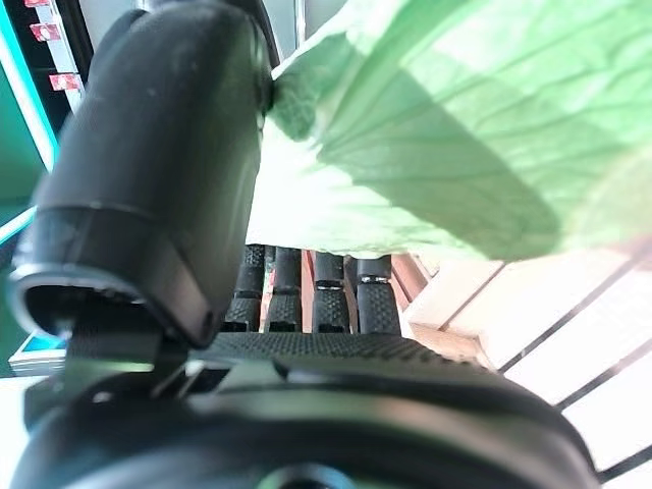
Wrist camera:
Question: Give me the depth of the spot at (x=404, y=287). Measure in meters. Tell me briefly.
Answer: The camera sees the spot at (x=404, y=287) at a depth of 0.419 m.

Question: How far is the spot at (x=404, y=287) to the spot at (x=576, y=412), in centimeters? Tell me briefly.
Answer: distance from the spot at (x=404, y=287) to the spot at (x=576, y=412) is roughly 20.5 cm

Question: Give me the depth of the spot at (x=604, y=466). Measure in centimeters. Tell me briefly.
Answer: The distance from the camera to the spot at (x=604, y=466) is 26.7 cm.

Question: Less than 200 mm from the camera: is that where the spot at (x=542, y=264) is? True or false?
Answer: False.

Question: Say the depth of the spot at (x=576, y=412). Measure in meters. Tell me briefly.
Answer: Relative to the camera, the spot at (x=576, y=412) sits at a depth of 0.299 m.

